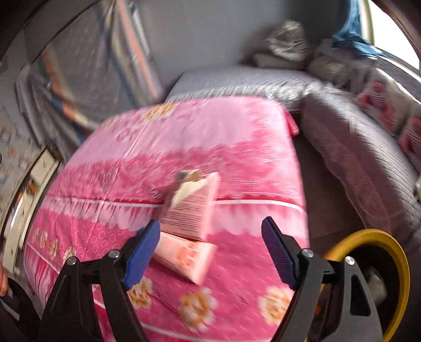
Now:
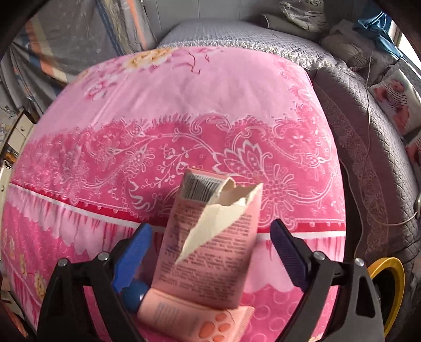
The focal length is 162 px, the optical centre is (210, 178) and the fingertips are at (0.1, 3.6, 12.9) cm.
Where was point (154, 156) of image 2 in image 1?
[164, 171]
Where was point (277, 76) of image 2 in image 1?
[244, 114]
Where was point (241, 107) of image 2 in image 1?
[215, 139]
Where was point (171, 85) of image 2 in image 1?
[175, 131]
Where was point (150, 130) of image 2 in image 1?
[162, 158]
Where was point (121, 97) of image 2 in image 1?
[143, 140]
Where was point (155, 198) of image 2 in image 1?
[164, 191]
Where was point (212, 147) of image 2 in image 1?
[196, 163]
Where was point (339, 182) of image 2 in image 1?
[285, 173]
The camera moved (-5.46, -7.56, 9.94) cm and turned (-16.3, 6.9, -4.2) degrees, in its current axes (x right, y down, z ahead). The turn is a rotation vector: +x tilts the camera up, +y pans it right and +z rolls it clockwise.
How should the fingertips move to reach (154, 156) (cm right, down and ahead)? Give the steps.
In image 1: (164, 171)
Lens distortion: small
With the camera's turn undone = (164, 171) rotated by (16.3, -6.9, 4.2) degrees = (141, 117)
Shift in y = 117 - 156 = -39 px
Pixels from centre = 117 - 178 = -61 px
Depth = (focal length * move down - pixels from centre * move ahead) / shift = (162 * (-7.56) - (-61) * 9.94) / (-39) = (-1224.72 - (-606.34)) / (-39) = -618.38 / (-39) = 15.9 cm
Right of the camera ~ -5.8 cm
Down from the camera ~ -2.3 cm
From the fingertips = (right, down, depth) - fingertips = (-5.8, -2.3, 15.9) - (0.1, 3.6, 12.9) = (-5.9, -5.9, 3.0) cm
Between the fingers? no
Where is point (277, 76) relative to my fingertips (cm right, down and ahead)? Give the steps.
In image 1: (244, 114)
Lens distortion: too large to triangulate
Depth by eye ~ 21.0 cm
Right of the camera ~ 11.1 cm
Down from the camera ~ -16.8 cm
From the fingertips = (right, down, depth) - fingertips = (11.1, -16.8, 21.0) - (0.1, 3.6, 12.9) = (11.0, -20.4, 8.1) cm
Between the fingers? no
